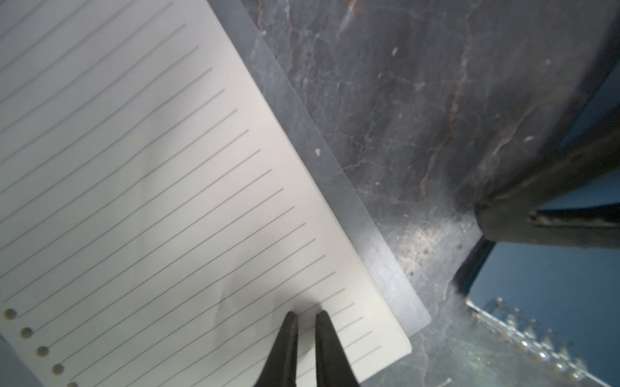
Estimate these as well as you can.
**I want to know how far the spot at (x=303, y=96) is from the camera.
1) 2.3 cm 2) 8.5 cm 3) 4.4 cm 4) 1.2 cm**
2

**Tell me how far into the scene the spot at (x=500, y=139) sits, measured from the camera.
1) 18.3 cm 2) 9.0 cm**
2

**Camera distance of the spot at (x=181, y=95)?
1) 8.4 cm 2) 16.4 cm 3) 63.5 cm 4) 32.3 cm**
1

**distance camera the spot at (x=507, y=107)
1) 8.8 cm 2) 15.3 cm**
1

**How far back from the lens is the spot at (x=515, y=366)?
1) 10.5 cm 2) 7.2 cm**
1

